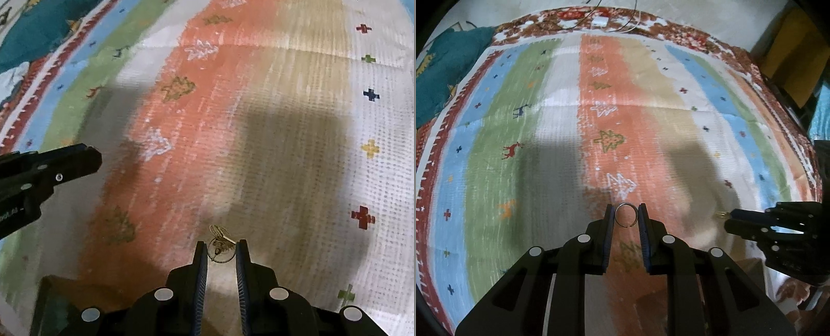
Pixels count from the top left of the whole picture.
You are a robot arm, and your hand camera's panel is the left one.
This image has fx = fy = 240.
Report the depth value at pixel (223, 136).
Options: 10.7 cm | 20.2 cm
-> 20.2 cm
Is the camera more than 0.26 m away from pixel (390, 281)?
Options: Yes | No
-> No
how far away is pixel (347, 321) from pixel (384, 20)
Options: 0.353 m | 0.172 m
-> 0.353 m
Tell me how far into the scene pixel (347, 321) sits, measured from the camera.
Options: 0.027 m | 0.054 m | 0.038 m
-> 0.054 m
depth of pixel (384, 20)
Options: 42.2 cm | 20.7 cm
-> 20.7 cm
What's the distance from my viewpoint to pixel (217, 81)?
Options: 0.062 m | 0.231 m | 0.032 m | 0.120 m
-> 0.231 m
